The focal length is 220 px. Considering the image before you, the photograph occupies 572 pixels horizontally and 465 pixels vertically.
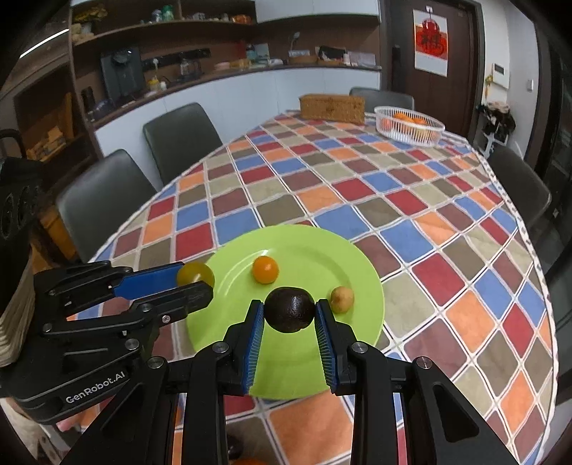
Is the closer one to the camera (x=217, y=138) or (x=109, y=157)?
(x=109, y=157)

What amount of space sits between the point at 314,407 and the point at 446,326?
0.562ft

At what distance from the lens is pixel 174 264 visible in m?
0.149

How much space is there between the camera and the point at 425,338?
0.192 metres

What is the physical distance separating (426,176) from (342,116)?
0.444 meters

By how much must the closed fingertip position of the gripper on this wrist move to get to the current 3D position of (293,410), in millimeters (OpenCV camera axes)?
(3, 112, 31)

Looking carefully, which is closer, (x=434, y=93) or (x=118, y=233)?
(x=118, y=233)

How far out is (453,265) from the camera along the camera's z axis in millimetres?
251

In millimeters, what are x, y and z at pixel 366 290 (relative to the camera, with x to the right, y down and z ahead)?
(83, 48, 225)

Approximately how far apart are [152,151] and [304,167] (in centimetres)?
72.6

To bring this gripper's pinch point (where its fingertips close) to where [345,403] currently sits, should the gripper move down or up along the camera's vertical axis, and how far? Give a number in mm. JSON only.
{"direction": "down", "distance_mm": 107}

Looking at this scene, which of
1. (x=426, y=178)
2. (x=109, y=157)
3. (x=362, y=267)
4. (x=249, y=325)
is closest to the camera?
(x=249, y=325)

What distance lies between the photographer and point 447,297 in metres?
0.220

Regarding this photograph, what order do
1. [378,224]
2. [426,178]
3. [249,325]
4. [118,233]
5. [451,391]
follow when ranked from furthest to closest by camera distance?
[426,178] → [118,233] → [378,224] → [249,325] → [451,391]

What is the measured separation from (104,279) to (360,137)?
0.685m

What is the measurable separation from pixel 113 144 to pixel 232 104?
0.823 metres

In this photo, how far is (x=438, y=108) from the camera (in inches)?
56.19

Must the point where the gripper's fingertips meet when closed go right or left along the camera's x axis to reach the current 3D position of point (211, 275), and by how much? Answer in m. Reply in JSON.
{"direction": "left", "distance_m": 0.058}

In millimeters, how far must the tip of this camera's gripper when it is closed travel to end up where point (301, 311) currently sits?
21

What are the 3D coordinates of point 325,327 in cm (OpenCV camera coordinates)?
(1.6, 3.6, 9.4)

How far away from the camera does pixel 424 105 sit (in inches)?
58.09

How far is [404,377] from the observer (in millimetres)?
62

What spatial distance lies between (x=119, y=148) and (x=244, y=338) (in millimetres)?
915

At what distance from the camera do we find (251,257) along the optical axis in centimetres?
27.9

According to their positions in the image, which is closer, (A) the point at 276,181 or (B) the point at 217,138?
(A) the point at 276,181

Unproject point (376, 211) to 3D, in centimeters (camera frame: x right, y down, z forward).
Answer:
(14.3, -5.7, 33.9)

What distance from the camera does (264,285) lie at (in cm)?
25.5
